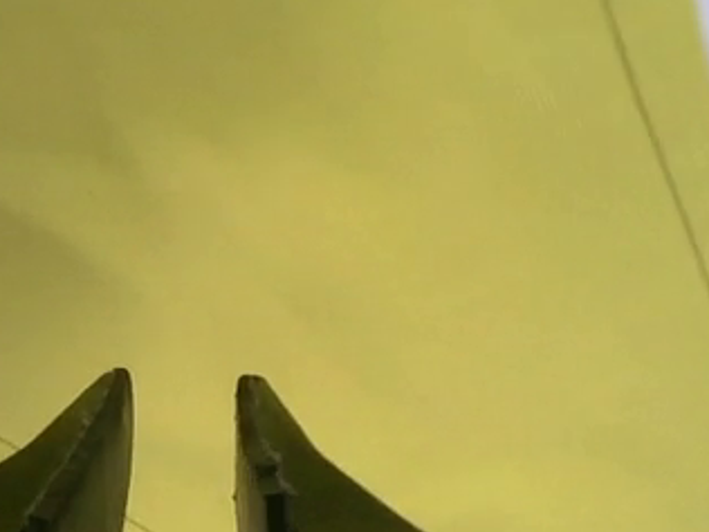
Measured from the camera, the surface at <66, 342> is 8.0 inches away.
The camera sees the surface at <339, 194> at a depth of 7.7 inches.
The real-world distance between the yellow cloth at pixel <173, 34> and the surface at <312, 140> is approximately 1.5 inches.
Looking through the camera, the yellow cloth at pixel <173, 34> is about 6.5 inches away.
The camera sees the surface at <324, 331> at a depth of 8.7 inches.
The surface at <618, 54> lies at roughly 7.5 inches from the camera.
